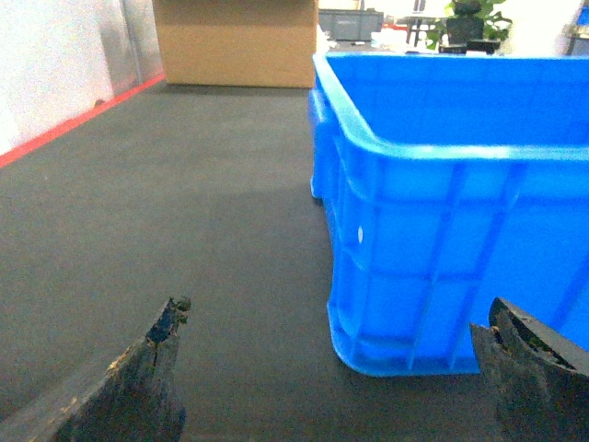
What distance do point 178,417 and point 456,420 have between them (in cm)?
20.2

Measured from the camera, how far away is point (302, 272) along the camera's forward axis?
0.35m

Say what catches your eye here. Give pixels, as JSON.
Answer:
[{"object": "cardboard box", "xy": [235, 40]}]

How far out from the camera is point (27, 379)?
0.26 metres

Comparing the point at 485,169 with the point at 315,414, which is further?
the point at 315,414

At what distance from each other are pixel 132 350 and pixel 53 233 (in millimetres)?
408

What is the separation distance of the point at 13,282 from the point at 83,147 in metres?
0.39

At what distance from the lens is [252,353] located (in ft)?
0.91

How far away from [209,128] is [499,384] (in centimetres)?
75.5

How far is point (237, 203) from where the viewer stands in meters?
0.47

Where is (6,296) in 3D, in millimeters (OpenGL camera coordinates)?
(-260, -59, -322)

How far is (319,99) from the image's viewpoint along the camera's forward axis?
313 millimetres

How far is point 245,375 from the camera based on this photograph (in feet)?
0.86

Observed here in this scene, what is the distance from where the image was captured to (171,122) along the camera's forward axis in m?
0.79

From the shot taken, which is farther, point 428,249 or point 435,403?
point 435,403

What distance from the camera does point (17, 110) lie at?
674mm

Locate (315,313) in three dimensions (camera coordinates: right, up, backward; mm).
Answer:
(10, -71, -310)

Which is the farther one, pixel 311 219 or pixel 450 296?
pixel 311 219
